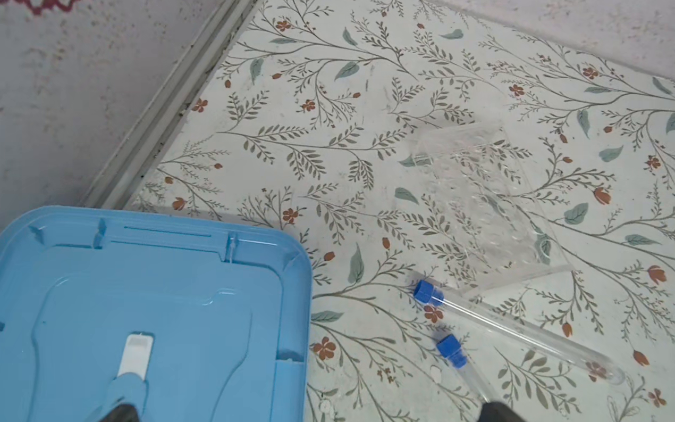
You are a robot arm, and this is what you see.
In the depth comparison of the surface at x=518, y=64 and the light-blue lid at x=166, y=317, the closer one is the light-blue lid at x=166, y=317.
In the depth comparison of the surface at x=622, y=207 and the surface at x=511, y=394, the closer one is the surface at x=511, y=394.
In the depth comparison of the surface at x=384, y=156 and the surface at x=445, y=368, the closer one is the surface at x=445, y=368.
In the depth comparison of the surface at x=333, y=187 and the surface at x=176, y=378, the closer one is the surface at x=176, y=378.
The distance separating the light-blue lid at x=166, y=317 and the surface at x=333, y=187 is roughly 6.6 inches.
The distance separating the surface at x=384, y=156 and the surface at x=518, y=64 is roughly 7.8 inches.
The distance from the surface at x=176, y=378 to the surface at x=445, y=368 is 7.7 inches.
